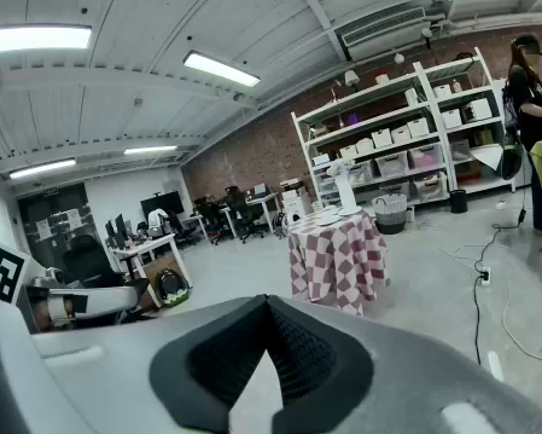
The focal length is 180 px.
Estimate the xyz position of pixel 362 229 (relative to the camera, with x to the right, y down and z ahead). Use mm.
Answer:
(519, 71, 976)

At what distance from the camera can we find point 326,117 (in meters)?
2.921

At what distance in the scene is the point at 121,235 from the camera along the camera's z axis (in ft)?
6.060

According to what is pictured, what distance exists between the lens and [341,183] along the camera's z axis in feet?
3.732

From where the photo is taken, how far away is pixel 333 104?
2.341m

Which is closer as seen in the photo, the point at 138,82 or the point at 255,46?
the point at 138,82

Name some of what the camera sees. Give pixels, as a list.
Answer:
- person (528, 127)

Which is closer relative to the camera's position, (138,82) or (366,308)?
(366,308)

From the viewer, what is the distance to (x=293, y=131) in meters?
3.423

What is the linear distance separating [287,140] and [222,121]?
1.834 metres

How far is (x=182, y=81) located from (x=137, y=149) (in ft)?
5.856

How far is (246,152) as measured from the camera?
4.134 m

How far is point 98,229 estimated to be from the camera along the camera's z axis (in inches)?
142.65

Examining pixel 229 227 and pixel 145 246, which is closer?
pixel 145 246

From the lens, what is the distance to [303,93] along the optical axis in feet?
10.087

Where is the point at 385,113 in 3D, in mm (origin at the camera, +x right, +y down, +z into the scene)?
(1887, -1677, 2453)

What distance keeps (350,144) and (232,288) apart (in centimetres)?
291.2

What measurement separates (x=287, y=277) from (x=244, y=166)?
3.149 m
